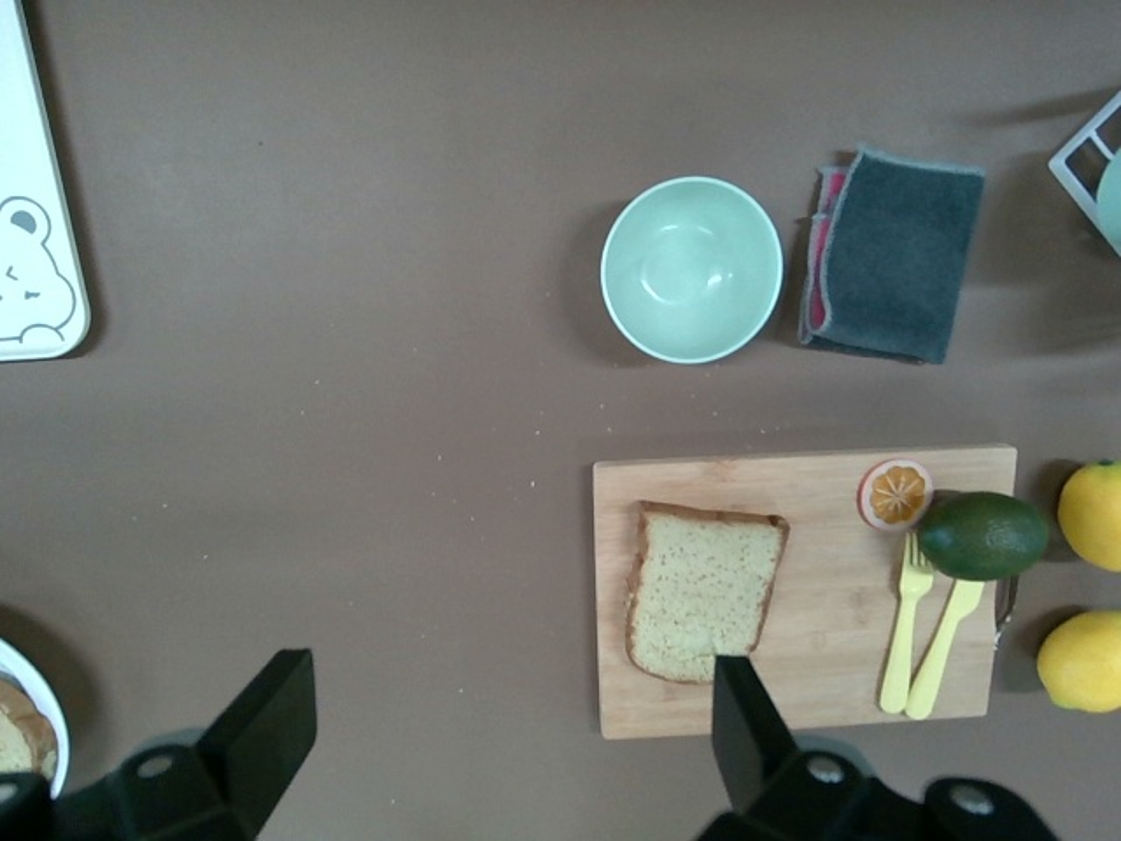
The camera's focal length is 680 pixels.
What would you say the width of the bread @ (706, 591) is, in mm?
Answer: About 108 mm.
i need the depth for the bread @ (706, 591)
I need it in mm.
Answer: About 518 mm.
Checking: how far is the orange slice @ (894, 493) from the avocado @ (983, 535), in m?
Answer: About 0.067 m.
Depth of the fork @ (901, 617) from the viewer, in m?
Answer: About 0.543 m.
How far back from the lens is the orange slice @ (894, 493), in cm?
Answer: About 51.8 cm.
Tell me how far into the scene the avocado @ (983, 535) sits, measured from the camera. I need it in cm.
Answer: About 46.9 cm.
